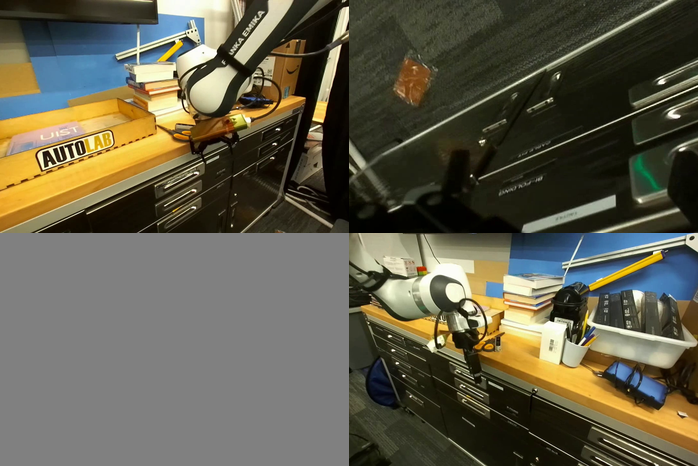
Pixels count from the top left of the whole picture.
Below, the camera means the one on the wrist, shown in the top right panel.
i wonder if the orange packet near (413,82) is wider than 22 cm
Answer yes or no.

no

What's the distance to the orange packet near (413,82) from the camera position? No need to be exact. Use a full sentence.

The depth of the orange packet near (413,82) is 118 cm.

